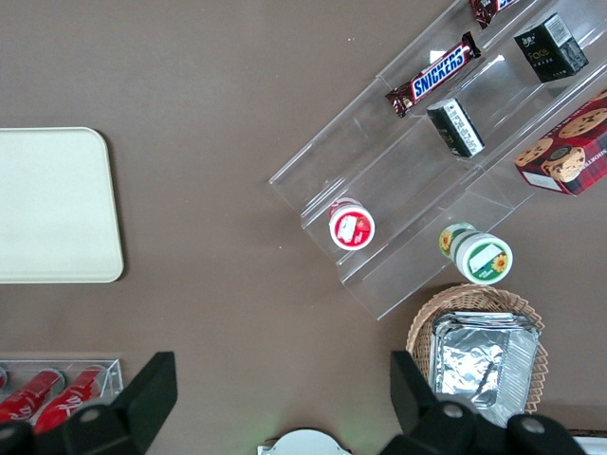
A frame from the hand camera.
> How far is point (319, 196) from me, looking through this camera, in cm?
60.6 centimetres
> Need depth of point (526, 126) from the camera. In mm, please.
548 millimetres
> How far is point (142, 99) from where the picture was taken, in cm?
57.6 centimetres
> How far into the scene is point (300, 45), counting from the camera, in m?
0.549 metres
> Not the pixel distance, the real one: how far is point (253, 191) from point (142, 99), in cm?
21.6 centimetres
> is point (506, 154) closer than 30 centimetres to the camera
no
